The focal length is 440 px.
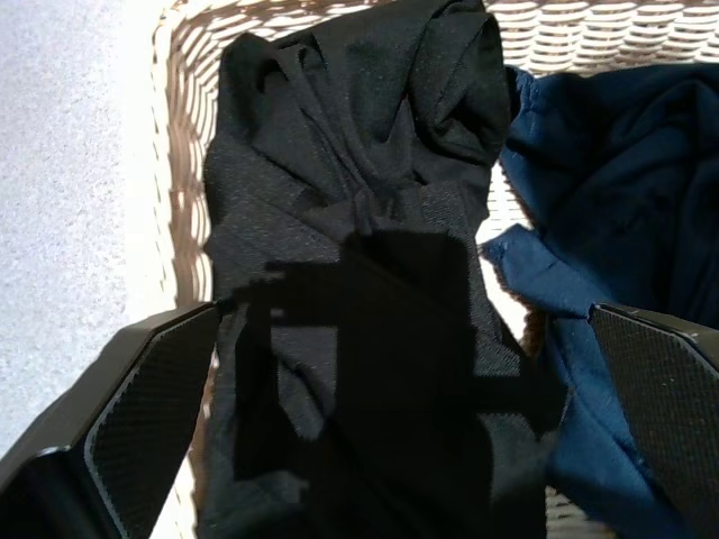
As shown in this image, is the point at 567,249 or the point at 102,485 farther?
the point at 567,249

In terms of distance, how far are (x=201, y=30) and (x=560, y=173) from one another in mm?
168

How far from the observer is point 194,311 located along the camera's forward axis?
97mm

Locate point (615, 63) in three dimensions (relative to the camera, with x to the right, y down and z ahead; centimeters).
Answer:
(11.7, -9.6, 19.8)

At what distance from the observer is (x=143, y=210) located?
147 mm

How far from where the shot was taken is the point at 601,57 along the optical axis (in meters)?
0.19

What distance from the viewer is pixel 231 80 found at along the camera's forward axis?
6.41 inches

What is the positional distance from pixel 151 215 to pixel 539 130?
0.565 ft

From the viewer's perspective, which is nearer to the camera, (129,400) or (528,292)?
(129,400)

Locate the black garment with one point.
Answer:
(361, 224)

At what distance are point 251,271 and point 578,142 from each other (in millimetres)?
163

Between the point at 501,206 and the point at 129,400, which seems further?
the point at 501,206

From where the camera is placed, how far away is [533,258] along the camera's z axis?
0.20 meters

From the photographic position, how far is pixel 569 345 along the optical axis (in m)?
0.18

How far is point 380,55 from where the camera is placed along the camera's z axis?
0.16m

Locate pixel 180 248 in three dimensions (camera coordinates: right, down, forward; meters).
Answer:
(-0.060, -0.009, 0.150)

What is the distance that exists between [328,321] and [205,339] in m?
0.05

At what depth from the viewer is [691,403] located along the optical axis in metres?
0.07
